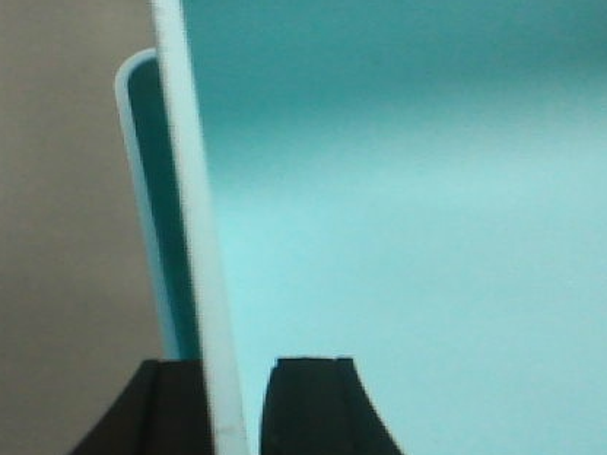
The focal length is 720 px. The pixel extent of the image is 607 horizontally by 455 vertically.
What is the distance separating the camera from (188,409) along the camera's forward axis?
0.093 meters

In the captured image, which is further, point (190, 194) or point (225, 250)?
point (225, 250)

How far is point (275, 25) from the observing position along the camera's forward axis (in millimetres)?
218

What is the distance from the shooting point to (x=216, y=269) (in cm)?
10.5

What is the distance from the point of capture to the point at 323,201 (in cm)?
20.6

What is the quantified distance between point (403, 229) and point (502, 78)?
59 mm

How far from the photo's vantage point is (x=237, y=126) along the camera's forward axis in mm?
211

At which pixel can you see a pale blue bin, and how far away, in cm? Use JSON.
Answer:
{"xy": [441, 171], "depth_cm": 21.3}

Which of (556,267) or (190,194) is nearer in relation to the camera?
(190,194)

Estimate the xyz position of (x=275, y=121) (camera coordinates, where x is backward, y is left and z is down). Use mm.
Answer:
(-214, 9, -32)

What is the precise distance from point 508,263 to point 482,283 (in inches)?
0.41

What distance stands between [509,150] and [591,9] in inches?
2.35

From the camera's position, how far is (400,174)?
21.0 cm

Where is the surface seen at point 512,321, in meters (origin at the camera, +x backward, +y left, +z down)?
(-0.201, -0.056, 0.025)

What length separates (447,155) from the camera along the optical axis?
0.705 feet

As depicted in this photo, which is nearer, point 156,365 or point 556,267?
point 156,365

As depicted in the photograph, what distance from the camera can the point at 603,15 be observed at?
0.784ft

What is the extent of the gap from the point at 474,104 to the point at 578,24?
4.6cm
